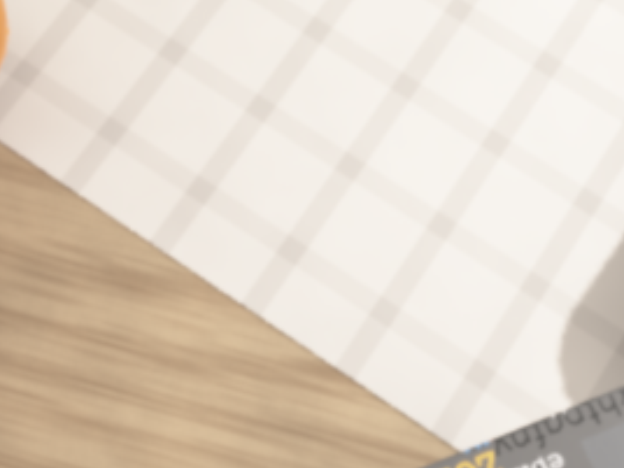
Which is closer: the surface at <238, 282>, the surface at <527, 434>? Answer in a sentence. The closer one is the surface at <527, 434>.
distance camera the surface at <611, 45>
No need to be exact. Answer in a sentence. It's about 63 centimeters away.
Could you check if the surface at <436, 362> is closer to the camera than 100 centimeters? yep
